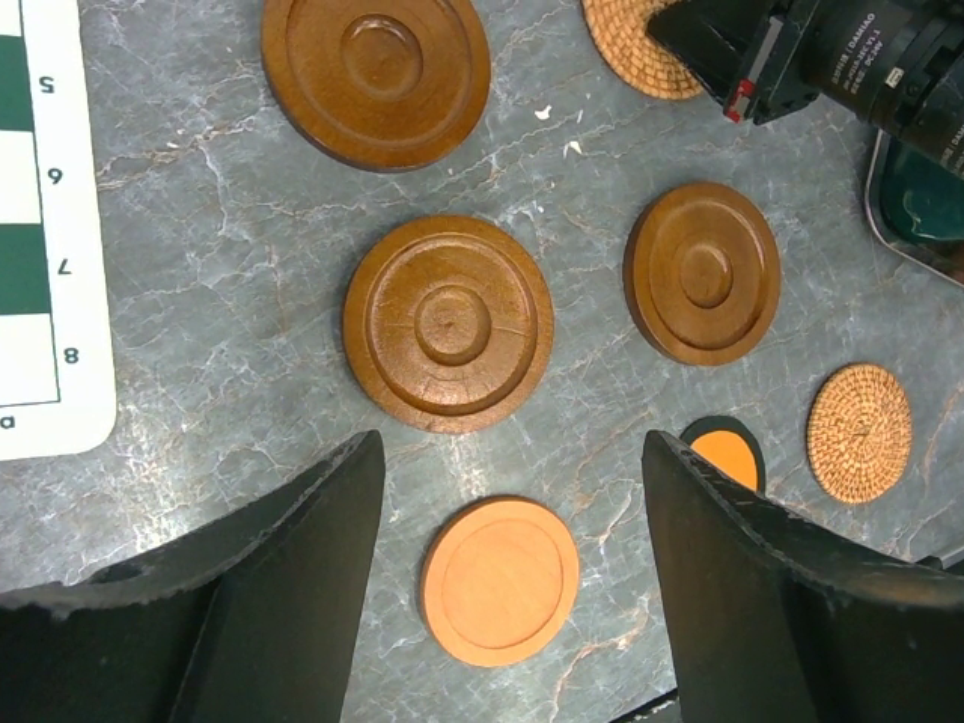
Sideways, where's the orange coaster at <503, 564> compared to the fingertips in meters? Use signs: + is right.
-0.007
Does the TCP fall short of the orange coaster at <503, 564> after 0.02 metres along its heading? Reply YES or NO.
YES
how much left or right till im lined up with the woven coaster at <859, 420>
Answer in meters. Use signs: + is right.
0.236
How much does the wrist need to advance for the fingertips to be even with the woven coaster at <859, 420> in meters?
0.173
